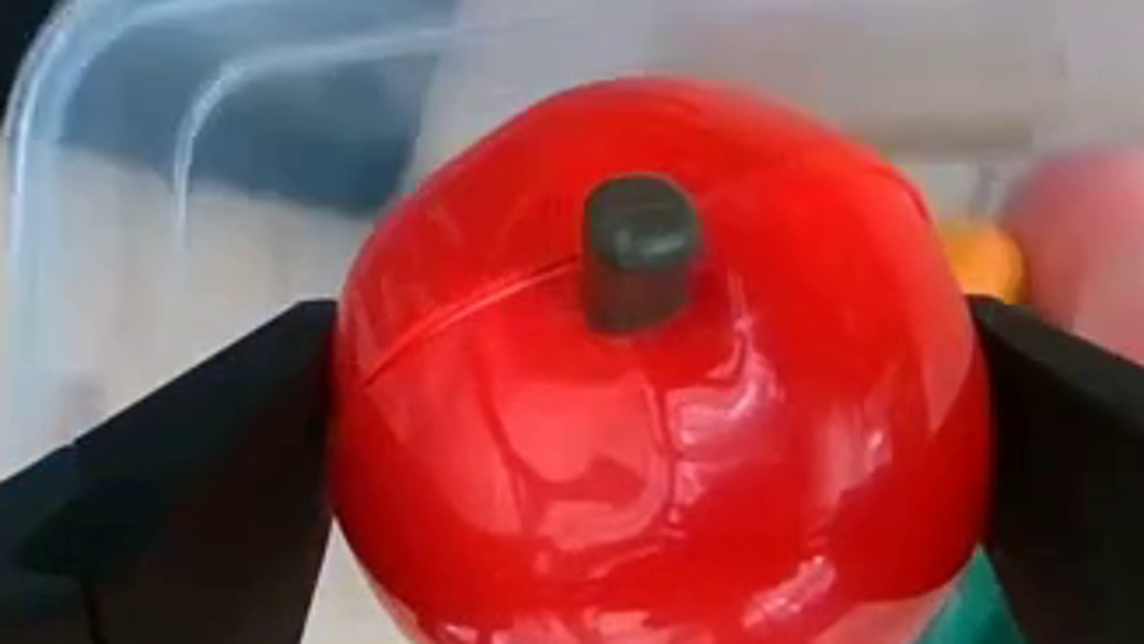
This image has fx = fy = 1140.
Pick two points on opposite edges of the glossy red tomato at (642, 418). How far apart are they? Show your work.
Real size ≈ 5.1 cm
Edges: (337, 418), (988, 418)
Apparent size = 988 - 337 = 651 px
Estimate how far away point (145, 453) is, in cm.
7.4
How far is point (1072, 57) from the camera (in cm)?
18.8
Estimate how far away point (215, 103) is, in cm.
17.0
